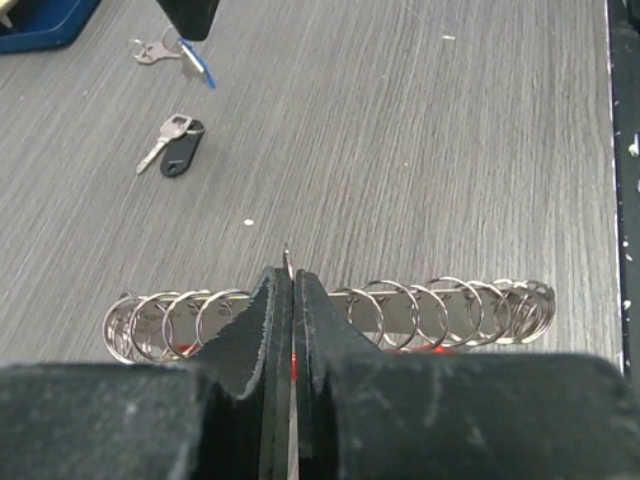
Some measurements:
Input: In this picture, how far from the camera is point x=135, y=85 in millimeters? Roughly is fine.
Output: 376 mm
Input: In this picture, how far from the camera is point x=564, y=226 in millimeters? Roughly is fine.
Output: 248 mm
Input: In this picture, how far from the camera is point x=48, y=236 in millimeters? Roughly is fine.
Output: 315 mm
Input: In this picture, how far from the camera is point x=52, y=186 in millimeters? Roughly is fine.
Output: 338 mm
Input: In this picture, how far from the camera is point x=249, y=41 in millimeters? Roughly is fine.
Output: 374 mm
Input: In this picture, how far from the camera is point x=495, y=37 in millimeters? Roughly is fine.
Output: 323 mm
